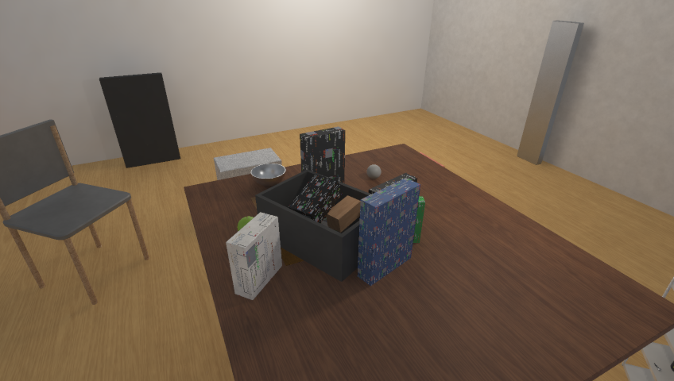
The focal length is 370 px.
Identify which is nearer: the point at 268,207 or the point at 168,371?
the point at 268,207

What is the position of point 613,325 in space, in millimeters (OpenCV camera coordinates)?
(749, 367, 1006)

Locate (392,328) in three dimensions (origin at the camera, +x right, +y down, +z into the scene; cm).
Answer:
(14.8, 37.0, 99.6)

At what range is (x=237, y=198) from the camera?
5.189ft

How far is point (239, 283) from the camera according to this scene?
106.8cm

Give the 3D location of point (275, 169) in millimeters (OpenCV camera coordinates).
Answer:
(-290, -99, 1746)

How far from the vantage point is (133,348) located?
5.702ft

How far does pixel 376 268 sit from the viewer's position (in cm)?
111.6

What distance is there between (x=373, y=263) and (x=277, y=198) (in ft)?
1.47

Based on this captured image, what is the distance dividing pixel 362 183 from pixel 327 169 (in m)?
0.25

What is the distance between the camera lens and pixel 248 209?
1505 millimetres

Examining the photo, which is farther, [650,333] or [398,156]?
[398,156]

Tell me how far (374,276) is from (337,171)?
1.830ft

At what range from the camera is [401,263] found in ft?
3.99

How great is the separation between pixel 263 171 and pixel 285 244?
0.57m

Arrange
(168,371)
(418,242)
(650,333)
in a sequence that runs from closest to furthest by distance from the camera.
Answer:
(650,333)
(418,242)
(168,371)

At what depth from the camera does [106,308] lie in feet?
6.40

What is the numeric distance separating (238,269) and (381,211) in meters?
0.43

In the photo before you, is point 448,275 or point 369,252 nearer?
point 369,252

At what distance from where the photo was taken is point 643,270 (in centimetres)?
222.9

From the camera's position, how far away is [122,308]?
1952mm

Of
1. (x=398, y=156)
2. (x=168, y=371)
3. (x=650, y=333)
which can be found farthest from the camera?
(x=398, y=156)

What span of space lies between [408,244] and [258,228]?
1.579 ft
